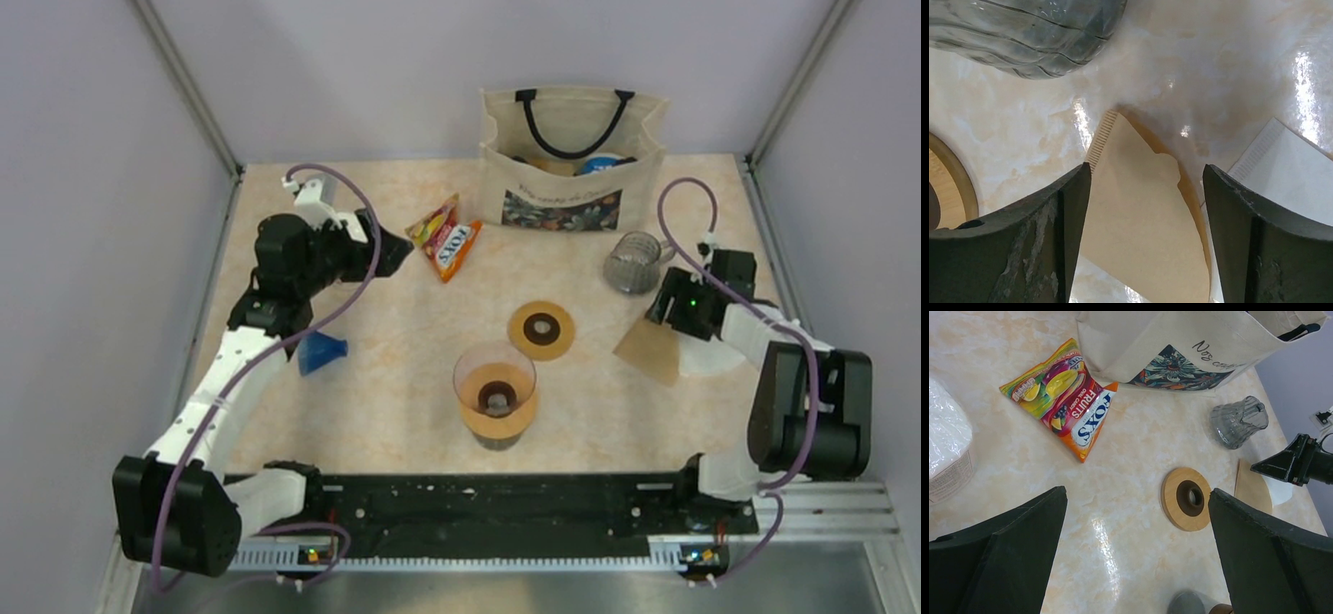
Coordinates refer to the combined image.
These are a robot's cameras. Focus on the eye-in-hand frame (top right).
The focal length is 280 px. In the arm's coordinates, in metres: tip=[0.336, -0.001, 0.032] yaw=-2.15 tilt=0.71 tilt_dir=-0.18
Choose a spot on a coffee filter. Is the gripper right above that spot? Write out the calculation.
Coffee filter: at (1140, 231)
Going straight down, the gripper lands at: (1155, 162)
Offset right in the image ≈ -0.012 m
Offset up in the image ≈ -0.051 m
Image right, in the arm's axes = (cos(yaw), sin(yaw)) = (cos(-2.15), sin(-2.15)) = (-0.547, -0.837)
Image up, in the arm's axes = (-sin(yaw), cos(yaw)) = (0.837, -0.547)
Move = offset right * image right + offset up * image up = -0.012 * (-0.547, -0.837) + (-0.051) * (0.837, -0.547) = (-0.036, 0.038) m
Target = tip + move = (0.336, -0.001) + (-0.036, 0.038) = (0.300, 0.037) m
Length of the move = sqrt((-0.036)^2 + 0.038^2) = 0.052 m
Lined up (within 0.02 m)? 0.052 >= 0.02, so no
